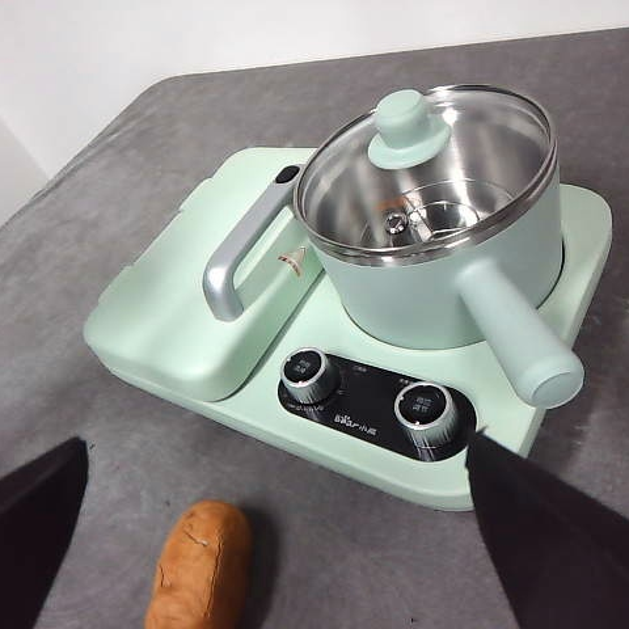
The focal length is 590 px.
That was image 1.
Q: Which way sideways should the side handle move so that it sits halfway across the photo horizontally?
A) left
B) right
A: B
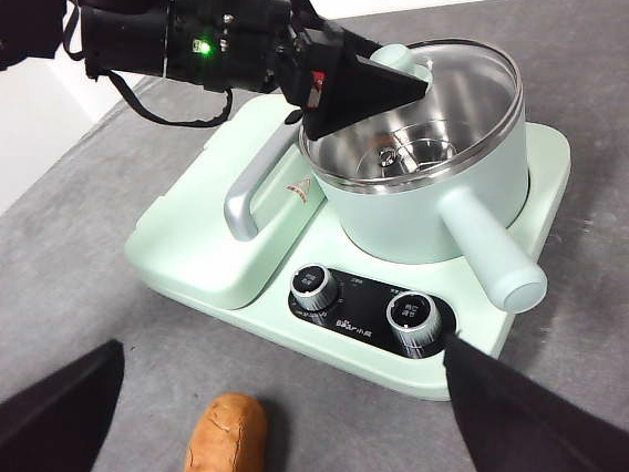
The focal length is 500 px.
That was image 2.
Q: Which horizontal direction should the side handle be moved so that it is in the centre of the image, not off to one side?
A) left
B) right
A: A
